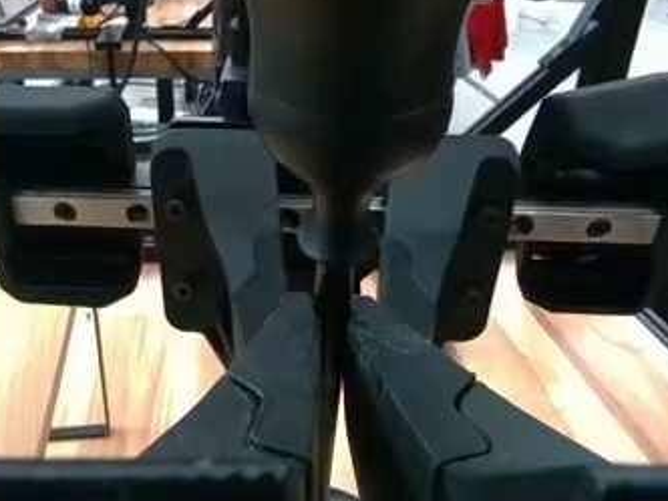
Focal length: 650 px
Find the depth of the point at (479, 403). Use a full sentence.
The point at (479, 403) sits 2.8 inches from the camera.
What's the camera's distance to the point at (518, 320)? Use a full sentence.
From the look of it, the point at (518, 320) is 24.4 inches from the camera.
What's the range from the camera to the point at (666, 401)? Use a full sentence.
The distance between the lens and the point at (666, 401) is 21.0 inches.
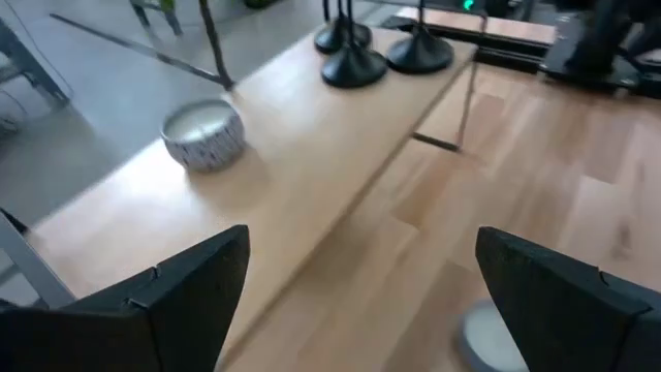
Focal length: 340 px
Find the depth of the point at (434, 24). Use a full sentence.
The point at (434, 24) sits 27.4 inches from the camera.
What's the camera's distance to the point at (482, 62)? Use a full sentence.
From the look of it, the point at (482, 62) is 24.1 inches from the camera.
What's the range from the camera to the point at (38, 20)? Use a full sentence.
The distance between the lens and the point at (38, 20) is 145.0 inches.
